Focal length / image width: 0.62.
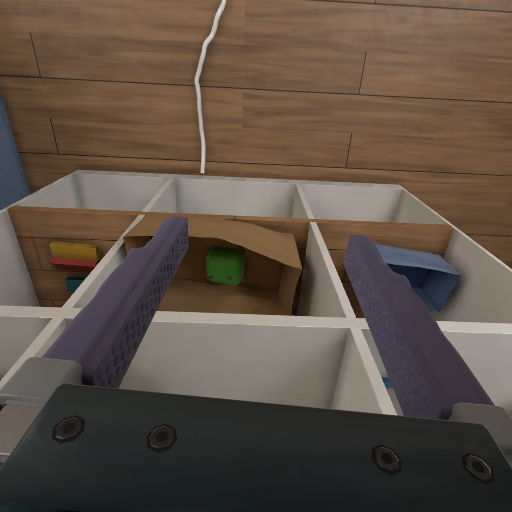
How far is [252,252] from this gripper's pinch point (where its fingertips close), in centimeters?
83.6

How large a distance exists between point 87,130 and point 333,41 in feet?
3.281

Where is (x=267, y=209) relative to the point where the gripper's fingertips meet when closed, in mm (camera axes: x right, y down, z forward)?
(44, -193, 1247)

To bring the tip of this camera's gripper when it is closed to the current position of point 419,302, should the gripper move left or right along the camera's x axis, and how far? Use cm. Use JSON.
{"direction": "right", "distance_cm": 5.1}

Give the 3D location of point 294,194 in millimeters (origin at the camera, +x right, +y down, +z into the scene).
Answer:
(161, -258, 1373)

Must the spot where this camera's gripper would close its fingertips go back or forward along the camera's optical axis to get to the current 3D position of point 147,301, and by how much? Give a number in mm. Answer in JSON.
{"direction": "back", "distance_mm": 58}

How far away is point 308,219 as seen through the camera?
102.0 centimetres

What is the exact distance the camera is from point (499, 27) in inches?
45.44

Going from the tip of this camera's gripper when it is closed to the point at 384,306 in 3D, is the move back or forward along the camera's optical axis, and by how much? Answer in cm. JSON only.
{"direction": "back", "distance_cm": 5.4}

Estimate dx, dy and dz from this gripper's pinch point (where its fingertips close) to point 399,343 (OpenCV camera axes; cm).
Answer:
(3.7, 3.4, -6.9)

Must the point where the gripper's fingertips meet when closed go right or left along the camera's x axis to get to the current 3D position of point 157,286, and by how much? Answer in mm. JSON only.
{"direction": "left", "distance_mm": 42}

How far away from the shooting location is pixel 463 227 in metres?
1.524

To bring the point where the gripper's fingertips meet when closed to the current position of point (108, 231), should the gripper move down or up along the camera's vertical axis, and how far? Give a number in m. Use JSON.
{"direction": "up", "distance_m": 0.068}

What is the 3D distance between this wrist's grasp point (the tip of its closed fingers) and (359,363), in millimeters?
432

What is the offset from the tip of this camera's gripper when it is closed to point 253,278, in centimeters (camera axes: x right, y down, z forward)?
(-1.4, 8.0, 87.8)

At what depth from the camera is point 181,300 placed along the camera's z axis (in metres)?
1.005

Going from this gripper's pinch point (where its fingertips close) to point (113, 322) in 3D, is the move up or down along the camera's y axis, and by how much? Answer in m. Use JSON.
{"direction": "down", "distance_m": 0.027}

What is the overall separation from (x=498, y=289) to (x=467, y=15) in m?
0.979

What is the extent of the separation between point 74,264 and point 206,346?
0.647 m

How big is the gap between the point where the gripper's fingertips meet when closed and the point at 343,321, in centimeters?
47.2
